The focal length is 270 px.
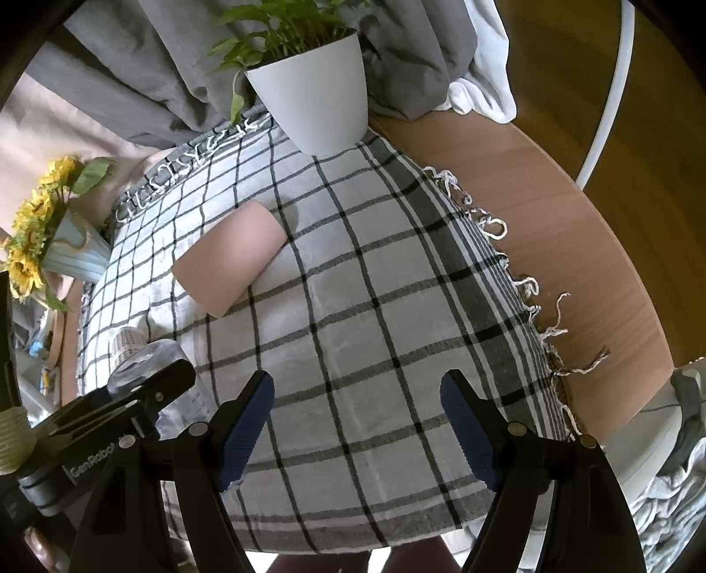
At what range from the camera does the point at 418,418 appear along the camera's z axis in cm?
18.8

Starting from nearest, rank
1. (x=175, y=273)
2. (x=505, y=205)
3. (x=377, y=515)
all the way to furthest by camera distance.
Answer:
(x=377, y=515)
(x=175, y=273)
(x=505, y=205)

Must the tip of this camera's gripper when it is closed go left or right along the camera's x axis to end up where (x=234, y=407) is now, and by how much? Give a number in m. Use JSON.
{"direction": "left", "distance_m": 0.045}

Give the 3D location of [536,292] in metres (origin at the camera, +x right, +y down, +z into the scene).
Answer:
(0.160, -0.010, 0.202)

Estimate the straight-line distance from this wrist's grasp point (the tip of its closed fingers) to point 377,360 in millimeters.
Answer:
85

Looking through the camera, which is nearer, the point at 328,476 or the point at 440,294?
the point at 328,476

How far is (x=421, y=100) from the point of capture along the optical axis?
0.298 meters

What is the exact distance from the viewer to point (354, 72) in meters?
0.228

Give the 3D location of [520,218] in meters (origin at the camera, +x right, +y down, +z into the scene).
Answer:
(0.169, -0.087, 0.234)

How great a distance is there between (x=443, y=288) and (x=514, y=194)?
15.1cm

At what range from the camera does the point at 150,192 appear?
0.418 meters

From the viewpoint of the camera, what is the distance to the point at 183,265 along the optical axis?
211 mm

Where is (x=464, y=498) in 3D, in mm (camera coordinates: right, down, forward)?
(82, 148, 155)

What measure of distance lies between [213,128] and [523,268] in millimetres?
544

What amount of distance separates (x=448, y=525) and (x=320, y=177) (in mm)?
382

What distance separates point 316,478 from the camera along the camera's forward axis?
18.5 cm

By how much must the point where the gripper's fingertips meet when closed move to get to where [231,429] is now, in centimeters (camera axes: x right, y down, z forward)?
(-4.1, 0.4, -5.5)

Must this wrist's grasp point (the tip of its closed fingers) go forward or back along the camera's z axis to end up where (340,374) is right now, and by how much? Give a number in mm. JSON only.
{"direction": "forward", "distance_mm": 85}

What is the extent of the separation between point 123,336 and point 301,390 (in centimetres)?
23.4

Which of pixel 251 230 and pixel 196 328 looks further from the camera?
pixel 196 328

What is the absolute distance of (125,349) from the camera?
0.709ft

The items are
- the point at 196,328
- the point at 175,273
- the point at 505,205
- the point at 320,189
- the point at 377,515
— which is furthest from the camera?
the point at 320,189

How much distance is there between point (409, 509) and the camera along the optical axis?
0.526ft

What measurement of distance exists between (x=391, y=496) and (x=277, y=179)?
0.377 metres

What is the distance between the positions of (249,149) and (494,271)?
421 millimetres

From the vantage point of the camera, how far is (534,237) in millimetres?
223

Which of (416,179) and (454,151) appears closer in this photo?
(416,179)
